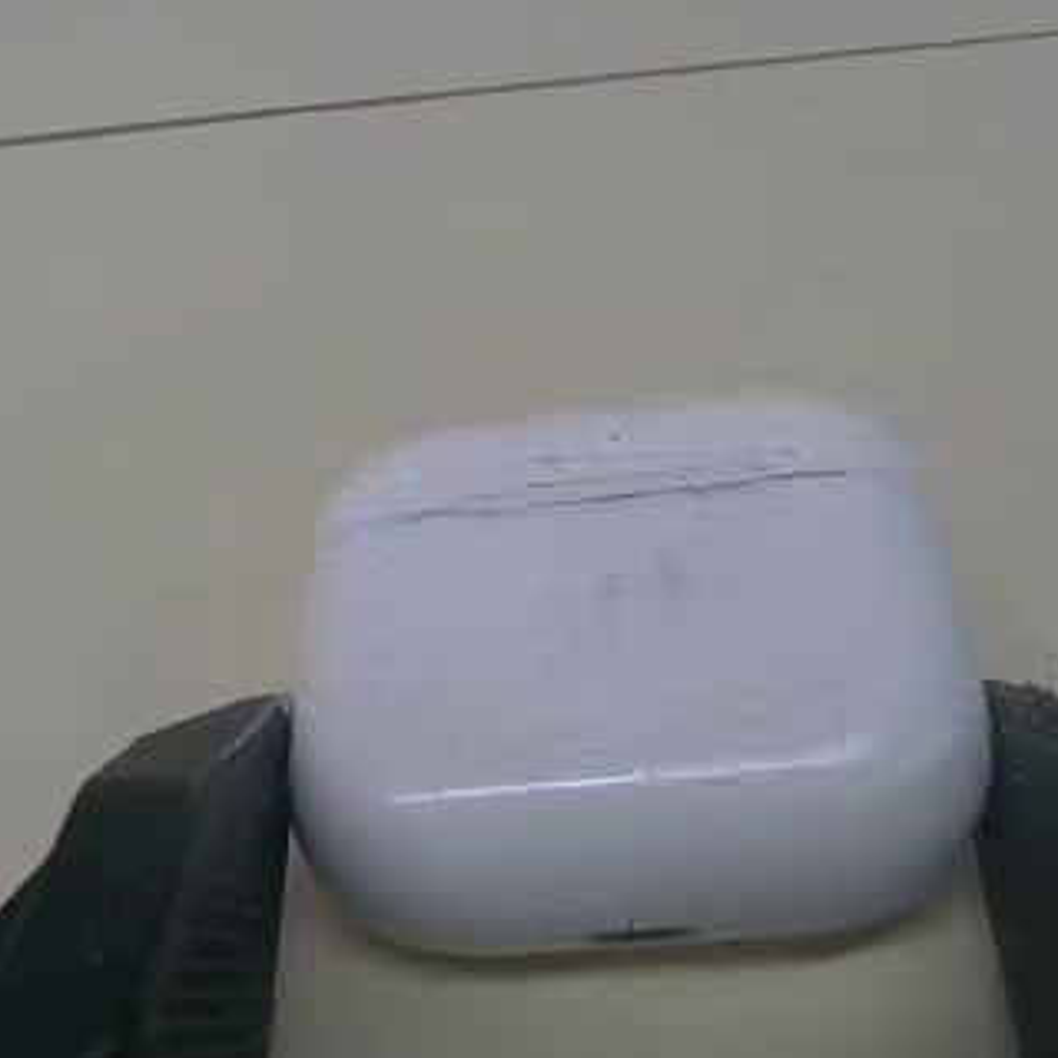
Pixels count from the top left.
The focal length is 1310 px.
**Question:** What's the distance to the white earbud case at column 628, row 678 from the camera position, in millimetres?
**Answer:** Looks like 90 millimetres.

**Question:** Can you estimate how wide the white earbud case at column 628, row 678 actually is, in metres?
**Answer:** I'd say 0.047 metres.

